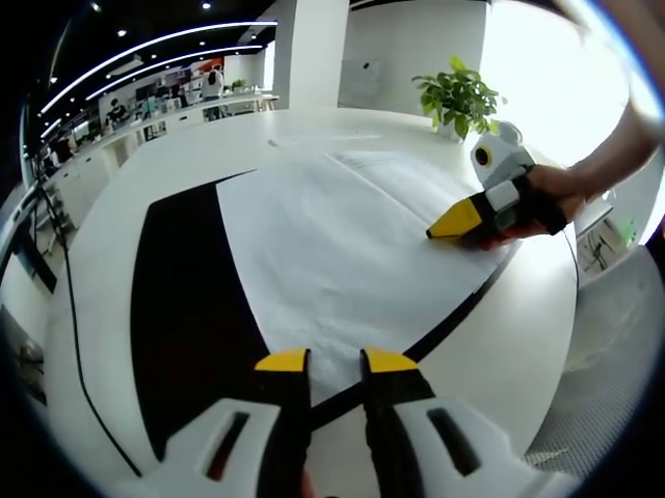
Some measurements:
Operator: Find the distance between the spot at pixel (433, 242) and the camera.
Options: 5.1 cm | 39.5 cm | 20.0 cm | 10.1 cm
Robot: 20.0 cm
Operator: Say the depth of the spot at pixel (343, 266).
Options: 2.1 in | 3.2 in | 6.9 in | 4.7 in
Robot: 6.9 in
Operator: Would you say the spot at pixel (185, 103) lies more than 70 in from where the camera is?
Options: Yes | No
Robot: Yes
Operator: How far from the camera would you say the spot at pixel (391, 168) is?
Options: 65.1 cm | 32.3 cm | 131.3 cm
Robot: 32.3 cm
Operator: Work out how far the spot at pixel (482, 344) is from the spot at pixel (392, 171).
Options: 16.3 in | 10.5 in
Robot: 10.5 in
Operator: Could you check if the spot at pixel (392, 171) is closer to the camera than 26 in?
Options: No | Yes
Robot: Yes
